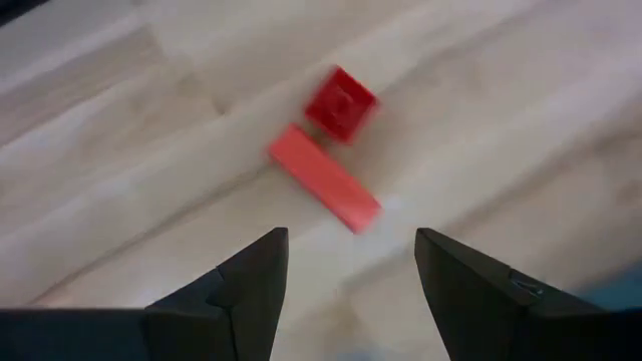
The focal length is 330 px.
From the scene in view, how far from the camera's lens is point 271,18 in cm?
18.8

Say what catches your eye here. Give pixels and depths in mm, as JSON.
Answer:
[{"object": "red cube", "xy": [340, 102], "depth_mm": 179}, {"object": "red-orange bar", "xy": [323, 177], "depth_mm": 191}]

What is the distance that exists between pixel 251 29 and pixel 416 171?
0.133 m

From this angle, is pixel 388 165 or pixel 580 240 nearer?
pixel 388 165

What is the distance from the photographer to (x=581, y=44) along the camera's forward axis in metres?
0.209

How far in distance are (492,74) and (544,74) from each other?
3.6 cm

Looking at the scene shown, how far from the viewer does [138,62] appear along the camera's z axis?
0.605ft

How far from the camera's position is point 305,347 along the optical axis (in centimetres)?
22.3

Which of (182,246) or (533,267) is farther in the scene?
(533,267)

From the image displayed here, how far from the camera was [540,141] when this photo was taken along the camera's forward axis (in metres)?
0.216

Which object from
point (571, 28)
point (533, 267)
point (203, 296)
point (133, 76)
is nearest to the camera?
point (203, 296)

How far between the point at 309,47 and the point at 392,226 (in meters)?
0.124

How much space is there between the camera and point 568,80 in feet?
0.694

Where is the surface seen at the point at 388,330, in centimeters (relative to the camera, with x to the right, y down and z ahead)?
(4.6, 10.3, 22.7)

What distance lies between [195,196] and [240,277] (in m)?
0.144

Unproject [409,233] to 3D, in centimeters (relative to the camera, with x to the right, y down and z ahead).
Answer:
(5.7, 3.3, 21.7)

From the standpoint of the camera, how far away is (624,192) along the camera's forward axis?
22.9 cm

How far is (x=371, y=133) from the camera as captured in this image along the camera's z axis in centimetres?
20.4
